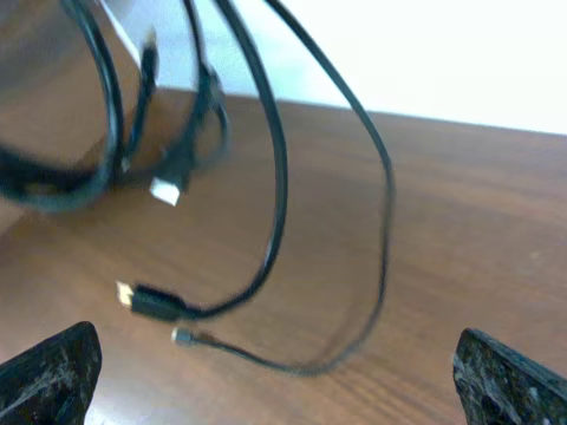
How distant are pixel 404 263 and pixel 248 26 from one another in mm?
479

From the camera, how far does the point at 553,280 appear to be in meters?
0.396

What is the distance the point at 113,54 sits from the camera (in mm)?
897

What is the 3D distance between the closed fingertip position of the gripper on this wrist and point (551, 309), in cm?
39.5

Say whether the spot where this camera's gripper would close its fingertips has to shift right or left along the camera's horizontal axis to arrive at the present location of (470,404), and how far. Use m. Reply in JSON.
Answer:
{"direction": "right", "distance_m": 0.045}

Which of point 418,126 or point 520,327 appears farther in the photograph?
point 418,126

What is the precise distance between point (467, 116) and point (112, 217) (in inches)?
24.70

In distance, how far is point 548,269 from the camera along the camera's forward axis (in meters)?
0.404

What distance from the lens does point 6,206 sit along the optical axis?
802mm

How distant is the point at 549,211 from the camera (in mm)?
441

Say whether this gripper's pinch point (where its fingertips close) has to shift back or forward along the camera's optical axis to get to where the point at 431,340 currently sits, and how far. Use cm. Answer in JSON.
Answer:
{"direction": "forward", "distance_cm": 30.5}

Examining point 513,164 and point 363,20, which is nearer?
point 513,164

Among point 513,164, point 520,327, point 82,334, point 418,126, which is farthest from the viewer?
point 418,126

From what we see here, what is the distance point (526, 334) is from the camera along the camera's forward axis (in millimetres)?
374

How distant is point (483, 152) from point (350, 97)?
0.240 metres

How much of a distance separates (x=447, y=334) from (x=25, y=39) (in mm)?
910

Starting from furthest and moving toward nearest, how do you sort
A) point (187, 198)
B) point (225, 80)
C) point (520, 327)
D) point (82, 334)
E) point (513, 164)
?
1. point (225, 80)
2. point (187, 198)
3. point (513, 164)
4. point (520, 327)
5. point (82, 334)

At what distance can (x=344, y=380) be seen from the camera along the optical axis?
40.5 centimetres

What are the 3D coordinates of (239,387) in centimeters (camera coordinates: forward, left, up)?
(43.8, 5.1, -20.1)

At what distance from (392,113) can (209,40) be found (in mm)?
385

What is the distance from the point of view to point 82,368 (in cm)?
8.5

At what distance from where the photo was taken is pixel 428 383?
377mm

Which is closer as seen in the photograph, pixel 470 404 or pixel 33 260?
pixel 470 404

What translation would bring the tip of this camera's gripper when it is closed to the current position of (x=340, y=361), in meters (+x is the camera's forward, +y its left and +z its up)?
(0.323, -0.063, -0.128)

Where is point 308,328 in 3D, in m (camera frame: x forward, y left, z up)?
(0.453, -0.030, -0.137)

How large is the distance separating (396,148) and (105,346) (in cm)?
51.3

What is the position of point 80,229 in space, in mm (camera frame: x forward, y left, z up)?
(728, 388, -33)
